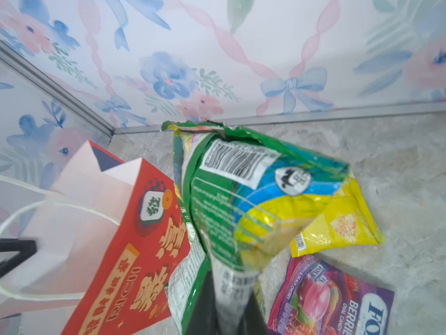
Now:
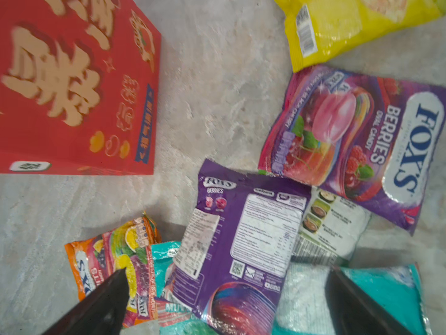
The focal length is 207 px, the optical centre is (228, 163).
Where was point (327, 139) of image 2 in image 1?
[312, 317]
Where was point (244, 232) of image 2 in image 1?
out of view
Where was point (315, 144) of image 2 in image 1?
[305, 319]
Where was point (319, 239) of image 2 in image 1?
out of view
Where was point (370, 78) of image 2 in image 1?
[339, 275]
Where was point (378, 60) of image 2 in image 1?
[346, 256]
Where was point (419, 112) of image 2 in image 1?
[370, 309]
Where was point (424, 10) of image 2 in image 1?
[366, 239]
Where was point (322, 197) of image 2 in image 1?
out of view
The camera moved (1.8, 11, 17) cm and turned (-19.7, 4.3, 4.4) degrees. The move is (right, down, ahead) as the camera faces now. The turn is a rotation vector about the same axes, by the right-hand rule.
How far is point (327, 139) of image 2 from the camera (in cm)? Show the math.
Match in image 1: (312, 317)
Lens distortion: small, but non-square pixels can throw off triangulation
Estimated depth ≈ 20.0 cm
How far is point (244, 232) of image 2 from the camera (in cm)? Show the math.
Match in image 1: out of view, so can't triangulate
Estimated depth ≈ 20.4 cm
